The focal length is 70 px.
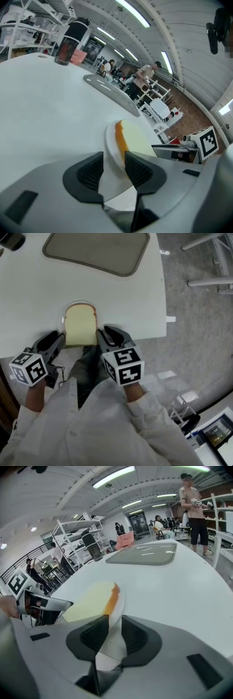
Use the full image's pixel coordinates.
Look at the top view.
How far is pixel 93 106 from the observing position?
188 mm

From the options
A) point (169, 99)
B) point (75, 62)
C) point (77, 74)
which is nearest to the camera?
point (77, 74)

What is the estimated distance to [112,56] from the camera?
4980mm

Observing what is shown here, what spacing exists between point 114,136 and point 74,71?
365mm

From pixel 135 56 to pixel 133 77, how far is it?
3.992 meters

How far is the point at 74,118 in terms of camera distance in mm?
123

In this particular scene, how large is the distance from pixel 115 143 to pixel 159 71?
196.28 inches

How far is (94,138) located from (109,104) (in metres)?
0.161

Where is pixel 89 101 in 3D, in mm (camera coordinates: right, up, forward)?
(-78, 44, 193)

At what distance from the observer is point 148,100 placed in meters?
3.826

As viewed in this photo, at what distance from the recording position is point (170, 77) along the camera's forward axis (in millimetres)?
2892

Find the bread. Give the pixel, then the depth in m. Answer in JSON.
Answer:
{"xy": [136, 140], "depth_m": 0.145}

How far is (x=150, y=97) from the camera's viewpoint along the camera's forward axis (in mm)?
3692

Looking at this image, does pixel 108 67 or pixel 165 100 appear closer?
pixel 108 67

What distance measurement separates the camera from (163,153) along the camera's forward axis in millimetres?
146

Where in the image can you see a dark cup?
(68,43)

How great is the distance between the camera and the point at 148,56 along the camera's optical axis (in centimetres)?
301.6

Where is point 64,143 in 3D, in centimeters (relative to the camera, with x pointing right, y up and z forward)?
(-7.5, -4.0, 8.2)

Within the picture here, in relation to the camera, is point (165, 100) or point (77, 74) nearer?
point (77, 74)
